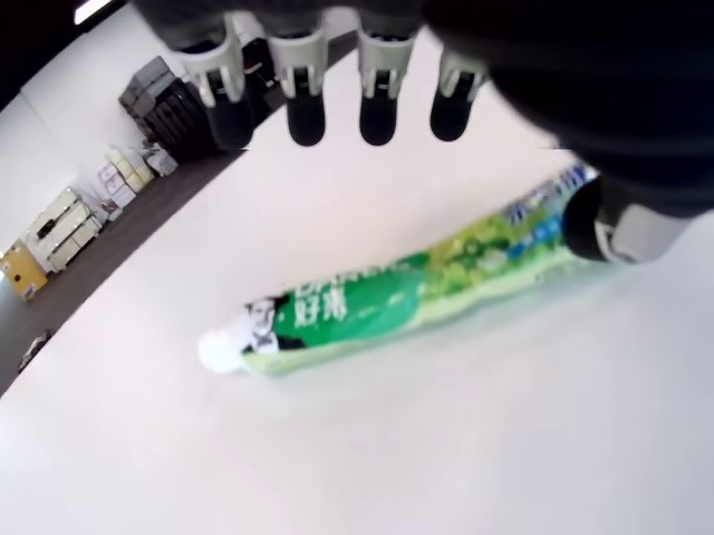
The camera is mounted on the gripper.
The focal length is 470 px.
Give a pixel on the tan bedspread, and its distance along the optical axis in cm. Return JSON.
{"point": null, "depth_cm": null}
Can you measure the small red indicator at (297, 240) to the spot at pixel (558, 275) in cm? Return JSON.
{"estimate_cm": null}
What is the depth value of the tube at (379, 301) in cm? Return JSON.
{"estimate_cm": 17.3}
